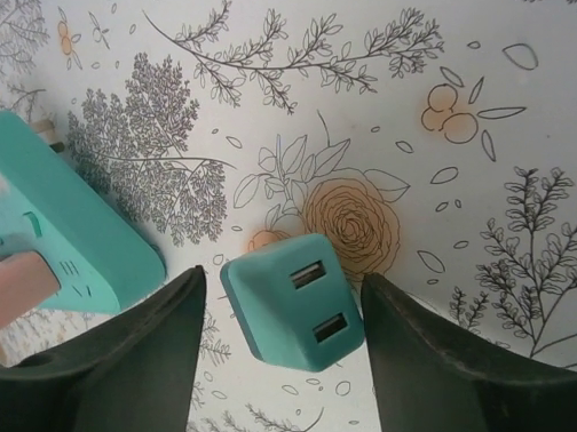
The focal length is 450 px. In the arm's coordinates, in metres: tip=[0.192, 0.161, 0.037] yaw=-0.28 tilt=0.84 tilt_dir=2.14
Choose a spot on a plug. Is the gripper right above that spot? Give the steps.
Plug: at (292, 300)
Spot straight below the gripper: (283, 281)
Offset right in the image: about 0.010 m
Offset up in the image: about 0.000 m
Image right, in the arm's axes = (cos(yaw), sin(yaw)) = (cos(-0.28), sin(-0.28)) = (0.961, -0.276)
Image up, in the arm's axes = (-sin(yaw), cos(yaw)) = (0.276, 0.961)
Move = offset right * image right + offset up * image up = 0.010 * (0.961, -0.276) + 0.000 * (0.276, 0.961) = (0.010, -0.003) m
New position = tip + move = (0.192, 0.161) + (0.010, -0.003) = (0.202, 0.158) m
Length of the move = sqrt(0.010^2 + (-0.003)^2) = 0.010 m
Lined up (within 0.02 m)? 0.010 < 0.02, so yes
